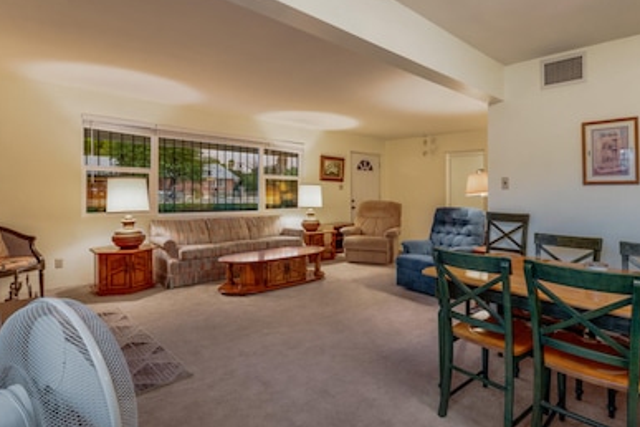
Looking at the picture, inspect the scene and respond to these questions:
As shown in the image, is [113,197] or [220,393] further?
[113,197]

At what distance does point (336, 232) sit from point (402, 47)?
4691 mm

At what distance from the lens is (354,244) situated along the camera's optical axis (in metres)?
6.23

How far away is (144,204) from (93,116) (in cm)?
126

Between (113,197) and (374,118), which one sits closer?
(113,197)

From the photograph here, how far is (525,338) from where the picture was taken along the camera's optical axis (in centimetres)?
179

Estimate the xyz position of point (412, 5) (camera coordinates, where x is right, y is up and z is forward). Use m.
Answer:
(0.63, 1.36, 2.41)

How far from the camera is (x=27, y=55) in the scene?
12.5ft

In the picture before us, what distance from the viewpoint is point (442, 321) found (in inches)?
77.4

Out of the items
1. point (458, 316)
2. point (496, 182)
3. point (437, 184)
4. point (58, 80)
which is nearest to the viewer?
point (458, 316)

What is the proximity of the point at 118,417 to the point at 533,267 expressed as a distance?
56.4 inches

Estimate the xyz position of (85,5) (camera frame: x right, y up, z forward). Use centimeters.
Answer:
(-148, 135, 269)

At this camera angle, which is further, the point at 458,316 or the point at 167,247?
the point at 167,247

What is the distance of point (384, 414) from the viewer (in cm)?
204

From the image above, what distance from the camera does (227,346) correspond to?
10.0ft

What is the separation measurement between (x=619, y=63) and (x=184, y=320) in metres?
4.24

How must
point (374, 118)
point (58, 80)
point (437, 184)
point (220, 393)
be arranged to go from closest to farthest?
point (220, 393) → point (58, 80) → point (374, 118) → point (437, 184)

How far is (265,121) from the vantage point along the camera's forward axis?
6434 mm

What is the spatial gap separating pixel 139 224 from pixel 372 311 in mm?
3381

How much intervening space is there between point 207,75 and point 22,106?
6.90 ft

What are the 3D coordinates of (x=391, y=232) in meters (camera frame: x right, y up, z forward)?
(1.23, -0.30, 6.23)

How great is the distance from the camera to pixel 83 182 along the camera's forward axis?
5.01m

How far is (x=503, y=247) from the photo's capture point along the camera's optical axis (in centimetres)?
344
